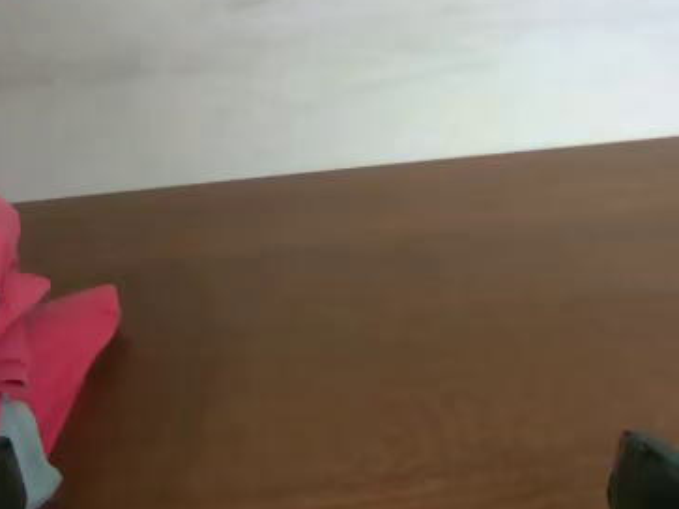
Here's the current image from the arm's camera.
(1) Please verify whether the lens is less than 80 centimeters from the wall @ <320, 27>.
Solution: yep
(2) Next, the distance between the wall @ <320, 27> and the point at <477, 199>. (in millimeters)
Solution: around 212 millimeters
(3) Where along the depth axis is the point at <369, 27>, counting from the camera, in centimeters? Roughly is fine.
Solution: around 56 centimeters
